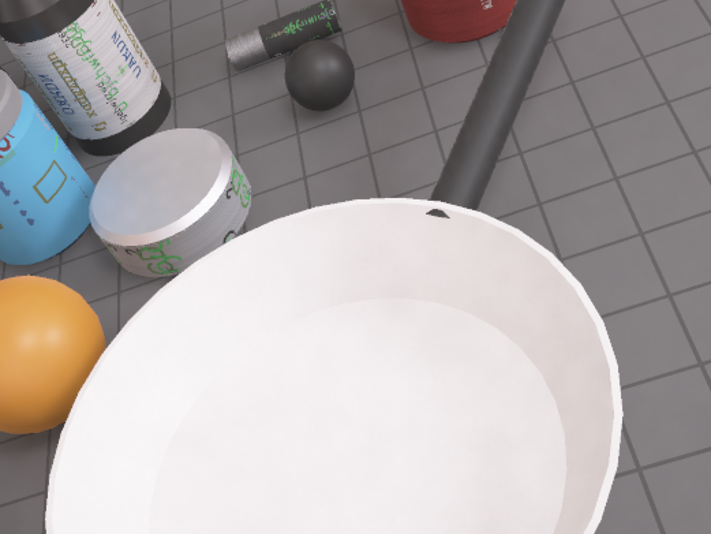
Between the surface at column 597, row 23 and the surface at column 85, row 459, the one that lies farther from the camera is the surface at column 597, row 23.
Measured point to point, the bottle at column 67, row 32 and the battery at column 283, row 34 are 13.0 cm apart.
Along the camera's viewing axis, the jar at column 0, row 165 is 56.3 cm out.
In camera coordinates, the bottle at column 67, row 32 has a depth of 59.6 cm.
